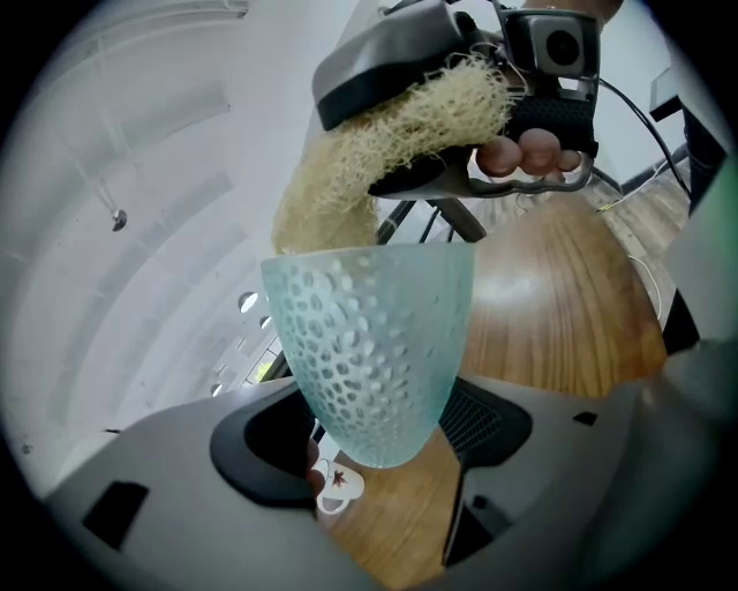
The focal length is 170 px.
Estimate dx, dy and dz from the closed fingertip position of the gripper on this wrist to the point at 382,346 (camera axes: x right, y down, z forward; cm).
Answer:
(-0.4, -3.4, -4.9)

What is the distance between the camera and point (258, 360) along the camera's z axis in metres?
4.835

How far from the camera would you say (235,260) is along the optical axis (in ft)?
10.921

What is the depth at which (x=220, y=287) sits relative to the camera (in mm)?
3226

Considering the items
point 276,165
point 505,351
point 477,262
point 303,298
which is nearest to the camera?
point 303,298

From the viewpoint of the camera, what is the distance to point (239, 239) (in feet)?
10.428

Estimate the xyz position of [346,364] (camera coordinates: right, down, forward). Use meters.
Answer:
(-0.010, 0.027, 0.064)

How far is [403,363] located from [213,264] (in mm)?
4312

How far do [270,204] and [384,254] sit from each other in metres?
3.158

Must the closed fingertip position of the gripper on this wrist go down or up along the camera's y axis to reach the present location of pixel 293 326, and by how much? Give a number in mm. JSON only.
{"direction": "up", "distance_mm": 40}

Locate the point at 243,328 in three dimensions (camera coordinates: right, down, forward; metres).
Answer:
(-3.764, 1.035, 4.425)

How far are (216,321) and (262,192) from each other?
3318 millimetres

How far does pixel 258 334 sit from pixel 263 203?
4305 mm

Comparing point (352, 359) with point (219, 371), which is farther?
point (219, 371)

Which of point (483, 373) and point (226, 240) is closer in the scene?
point (483, 373)

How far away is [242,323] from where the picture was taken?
170.28 inches

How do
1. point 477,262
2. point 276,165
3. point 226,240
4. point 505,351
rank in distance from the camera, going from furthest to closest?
point 226,240 → point 276,165 → point 477,262 → point 505,351

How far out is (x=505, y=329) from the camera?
0.268 m

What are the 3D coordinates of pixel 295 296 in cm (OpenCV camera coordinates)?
(-2.8, 0.1, 6.2)

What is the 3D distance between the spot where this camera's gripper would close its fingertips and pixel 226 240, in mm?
4224

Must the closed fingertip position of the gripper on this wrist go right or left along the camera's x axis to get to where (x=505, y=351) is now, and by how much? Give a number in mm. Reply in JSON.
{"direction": "right", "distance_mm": 216}

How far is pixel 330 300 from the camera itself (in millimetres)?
57

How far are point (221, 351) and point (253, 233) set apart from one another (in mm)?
3398

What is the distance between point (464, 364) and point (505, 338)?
0.297ft

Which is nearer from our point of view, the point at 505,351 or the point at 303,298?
the point at 303,298

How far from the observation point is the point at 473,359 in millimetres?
286

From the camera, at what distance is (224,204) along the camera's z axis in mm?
2450
